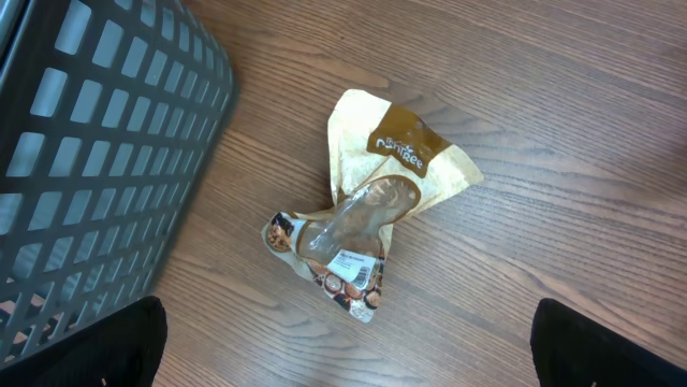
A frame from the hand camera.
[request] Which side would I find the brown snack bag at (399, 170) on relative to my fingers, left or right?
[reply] In this image, the brown snack bag at (399, 170) sits on the gripper's right.
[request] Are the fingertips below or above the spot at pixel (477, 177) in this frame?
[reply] In the frame, the fingertips are below the spot at pixel (477, 177).
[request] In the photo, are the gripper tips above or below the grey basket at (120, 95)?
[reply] In the photo, the gripper tips are below the grey basket at (120, 95).
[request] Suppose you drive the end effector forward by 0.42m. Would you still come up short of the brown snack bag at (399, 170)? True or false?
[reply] false
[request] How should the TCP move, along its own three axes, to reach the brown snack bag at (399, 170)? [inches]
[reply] Using the gripper's own axes, the move from the fingertips to the brown snack bag at (399, 170) is 2.0in to the right, 2.0in down and 9.2in forward.
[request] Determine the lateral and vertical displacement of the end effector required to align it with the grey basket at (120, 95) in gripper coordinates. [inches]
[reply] The in-plane displacement from the gripper axis to the grey basket at (120, 95) amounts to 6.1in to the left and 1.1in up.
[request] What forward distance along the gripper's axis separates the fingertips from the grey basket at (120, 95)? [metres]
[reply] For the fingertips to be even with the grey basket at (120, 95), the arm must advance 0.175m.
